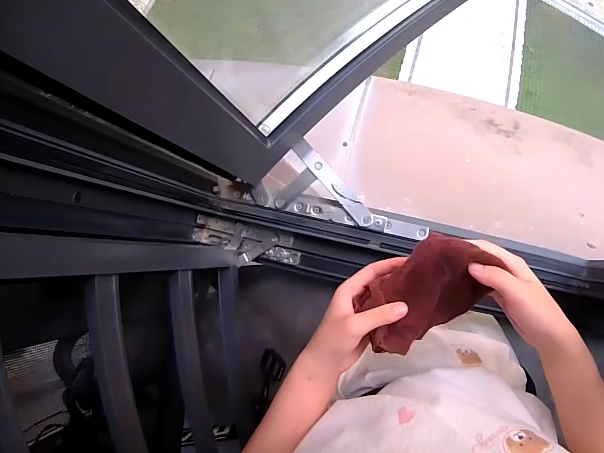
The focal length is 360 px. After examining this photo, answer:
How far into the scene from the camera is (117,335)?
252 millimetres

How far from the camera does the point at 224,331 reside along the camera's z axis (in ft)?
1.564

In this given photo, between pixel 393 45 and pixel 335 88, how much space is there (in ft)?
0.328

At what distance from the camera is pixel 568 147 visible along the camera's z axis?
1.484m

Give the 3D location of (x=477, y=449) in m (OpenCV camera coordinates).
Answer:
(0.107, 0.148, 0.183)

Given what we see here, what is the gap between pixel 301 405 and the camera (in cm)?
32.0

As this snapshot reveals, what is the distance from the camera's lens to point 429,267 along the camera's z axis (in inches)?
11.05

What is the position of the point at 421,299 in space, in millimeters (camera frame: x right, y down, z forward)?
(102, 63, 295)

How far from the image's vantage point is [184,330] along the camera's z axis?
35.6cm

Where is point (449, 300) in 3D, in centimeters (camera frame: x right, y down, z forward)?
(13.1, 6.7, 30.0)

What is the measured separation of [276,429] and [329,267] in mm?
235

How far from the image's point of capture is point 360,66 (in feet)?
1.359

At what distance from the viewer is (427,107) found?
168.9cm

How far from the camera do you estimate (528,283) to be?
0.252m

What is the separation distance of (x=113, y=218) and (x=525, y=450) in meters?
0.435
